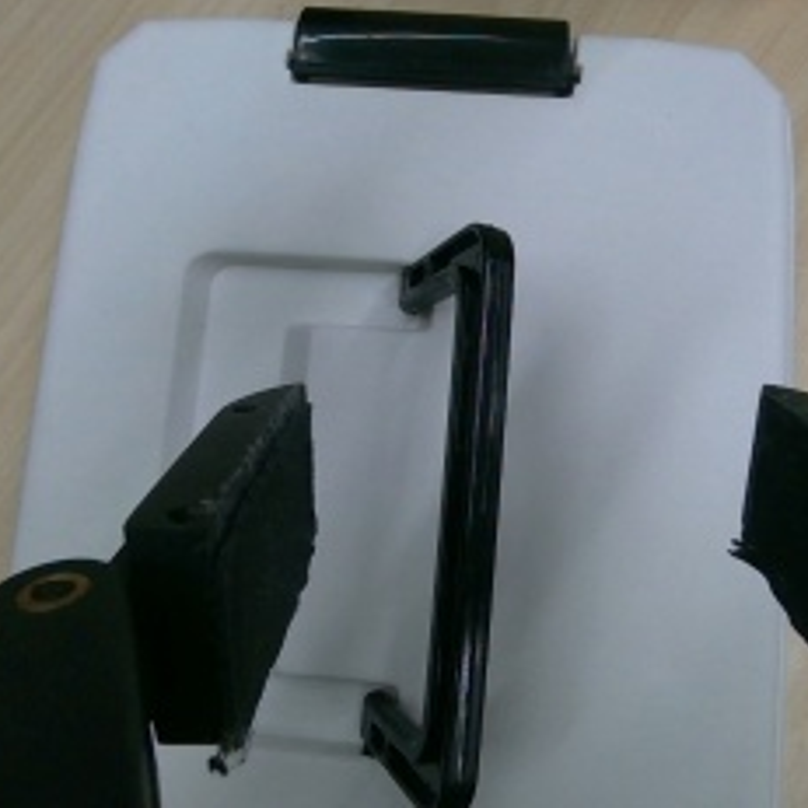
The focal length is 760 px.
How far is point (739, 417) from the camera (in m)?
0.173
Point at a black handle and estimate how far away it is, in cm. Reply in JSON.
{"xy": [477, 494], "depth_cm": 12.9}
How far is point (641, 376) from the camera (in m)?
0.175
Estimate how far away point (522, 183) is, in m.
0.181
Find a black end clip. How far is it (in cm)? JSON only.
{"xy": [431, 50], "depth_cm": 18.1}
